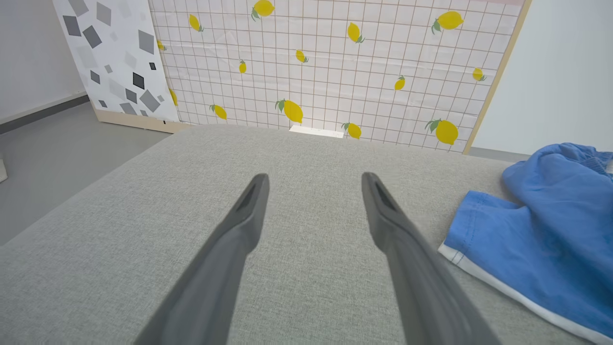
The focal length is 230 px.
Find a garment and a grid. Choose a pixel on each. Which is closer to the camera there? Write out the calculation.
Garment: at (533, 247), depth: about 20.0 cm
Grid: at (339, 85), depth: about 86.8 cm
Compare the depths: 20.0 < 86.8
Answer: garment
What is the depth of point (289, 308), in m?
0.181
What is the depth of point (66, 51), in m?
1.372
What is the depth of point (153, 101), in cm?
112.4
